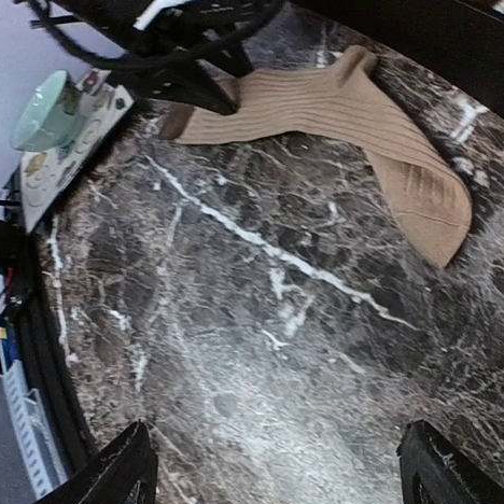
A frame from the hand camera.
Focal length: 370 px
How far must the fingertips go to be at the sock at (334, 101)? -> 220 mm
